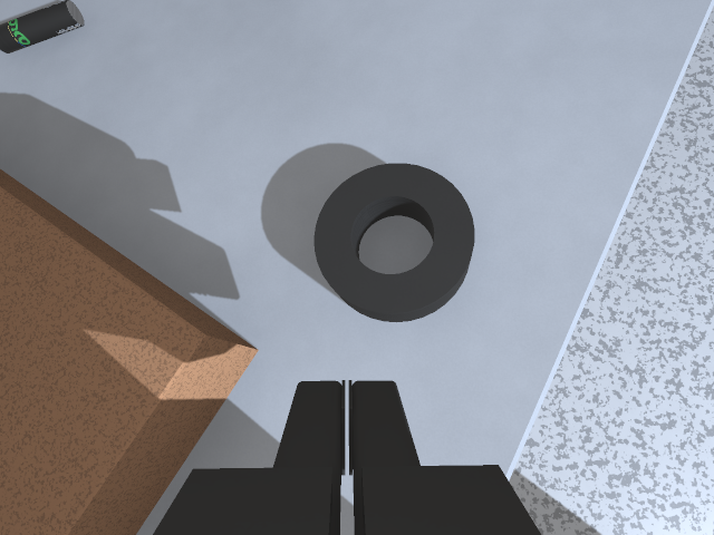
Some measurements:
**Question:** lateral/vertical alignment correction for the battery @ [39, 26]
1) 177 millimeters right / 163 millimeters down 2) 177 millimeters right / 163 millimeters up 3) 177 millimeters left / 163 millimeters down 4) 177 millimeters left / 163 millimeters up
**Answer:** 4

**Question:** If the end effector travels 100 millimeters straight along where it's pointed, does it stop short of the roll of tape @ [377, 204]?
1) No 2) Yes
**Answer:** 1

**Question:** What movement along the gripper's own three axes takes its tips to the spot at pixel [141, 517]?
1) 78 millimeters right / 59 millimeters up / 37 millimeters forward 2) 78 millimeters left / 59 millimeters up / 37 millimeters forward 3) 78 millimeters right / 59 millimeters down / 37 millimeters forward 4) 78 millimeters left / 59 millimeters down / 37 millimeters forward
**Answer:** 4

**Question:** Measure the sideways offset of the roll of tape @ [377, 204] from the jaws.
**Answer:** 13 millimeters right

